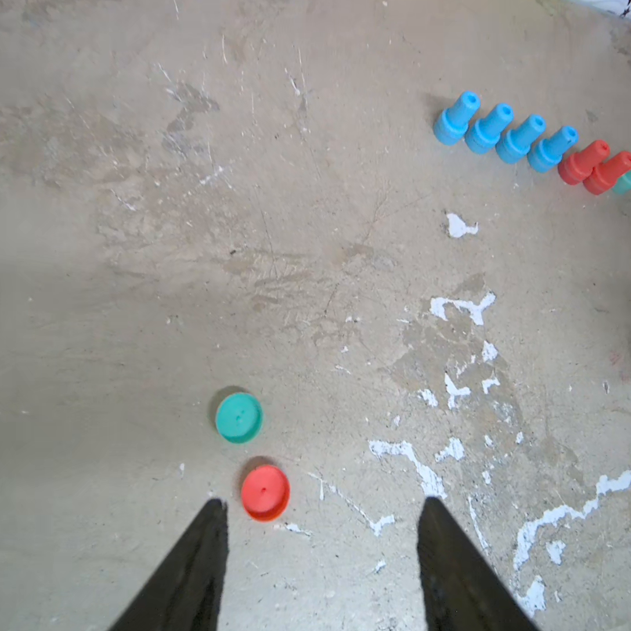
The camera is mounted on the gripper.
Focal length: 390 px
Q1. From the fingertips, how far forward (along the gripper axis) is the teal cap at (238, 418) in centimeters?
A1. 10.8 centimetres

Q2. What is the Euclidean distance from the gripper fingertips to the red cap at (266, 492) in centimeters?
A2. 13.5 centimetres

Q3. Are you pointing at the teal cap at (238, 418) closely enough that the miss is under 5 centimetres? Write 1 for yes and 0 for no.
A3. 0

